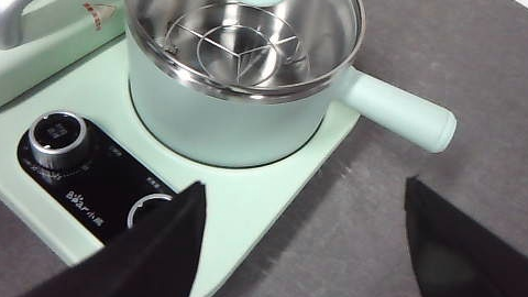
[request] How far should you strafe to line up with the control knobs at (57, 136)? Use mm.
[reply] left: 152
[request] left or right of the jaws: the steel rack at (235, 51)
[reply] left
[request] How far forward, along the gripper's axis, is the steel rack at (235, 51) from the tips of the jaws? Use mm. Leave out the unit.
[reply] 255
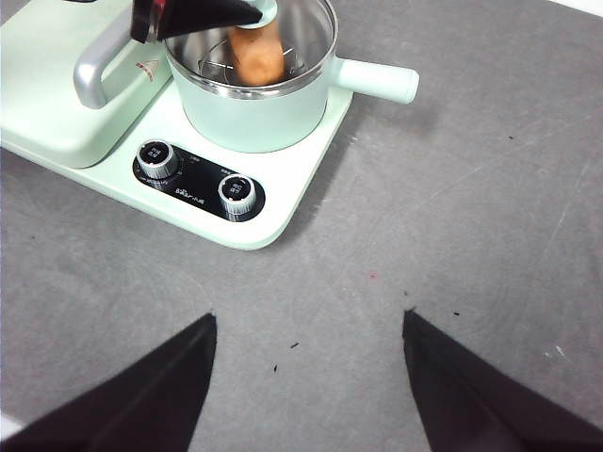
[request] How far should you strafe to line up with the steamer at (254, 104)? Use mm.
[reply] left: 47
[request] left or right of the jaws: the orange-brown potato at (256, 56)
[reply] left
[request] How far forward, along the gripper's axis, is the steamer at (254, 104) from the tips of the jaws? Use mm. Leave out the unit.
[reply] 273
